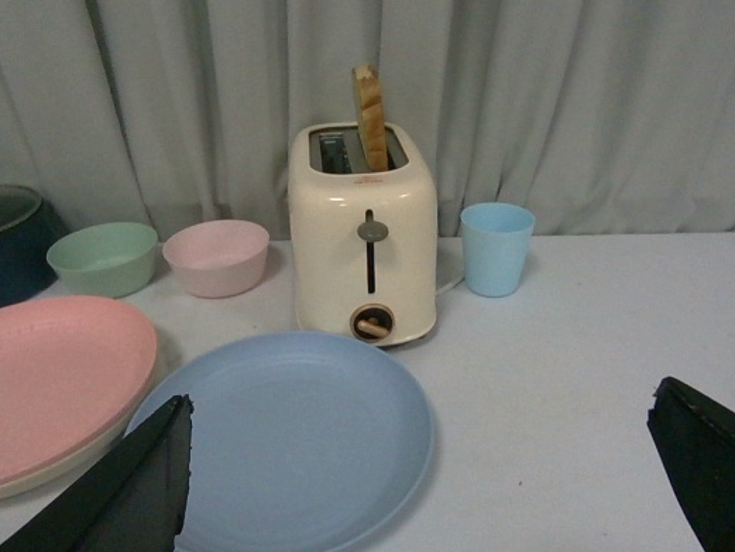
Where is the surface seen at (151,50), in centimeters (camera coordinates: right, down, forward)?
(-22.9, -24.0, 58.6)

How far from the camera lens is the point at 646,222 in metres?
0.722

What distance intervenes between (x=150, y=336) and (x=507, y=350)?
0.335m

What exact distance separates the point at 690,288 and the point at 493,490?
373mm

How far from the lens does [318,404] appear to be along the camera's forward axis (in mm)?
466

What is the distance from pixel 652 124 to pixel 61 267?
67.6cm

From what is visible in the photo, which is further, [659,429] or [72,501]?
[659,429]

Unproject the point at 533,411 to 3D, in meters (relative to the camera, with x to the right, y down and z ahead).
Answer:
(0.137, 0.112, 0.468)

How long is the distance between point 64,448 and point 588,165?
1.992ft

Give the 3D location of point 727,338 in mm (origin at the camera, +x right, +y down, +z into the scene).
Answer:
(350, 60, 551)

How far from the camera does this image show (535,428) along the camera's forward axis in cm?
45.1

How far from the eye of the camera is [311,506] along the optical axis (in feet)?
1.253

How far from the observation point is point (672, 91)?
24.64 inches

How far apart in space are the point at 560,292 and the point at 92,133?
555mm

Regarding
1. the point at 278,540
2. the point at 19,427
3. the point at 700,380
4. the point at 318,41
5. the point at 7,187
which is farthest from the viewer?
the point at 7,187

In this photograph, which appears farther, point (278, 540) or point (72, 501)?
point (278, 540)

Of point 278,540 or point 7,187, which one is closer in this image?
point 278,540

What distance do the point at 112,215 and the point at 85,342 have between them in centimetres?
21.1

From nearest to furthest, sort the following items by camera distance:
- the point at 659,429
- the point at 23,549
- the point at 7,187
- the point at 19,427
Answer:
the point at 23,549 < the point at 659,429 < the point at 19,427 < the point at 7,187

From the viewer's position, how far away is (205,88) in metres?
0.608

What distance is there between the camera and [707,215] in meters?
0.718

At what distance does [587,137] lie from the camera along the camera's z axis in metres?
0.649

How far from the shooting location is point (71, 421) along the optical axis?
453mm
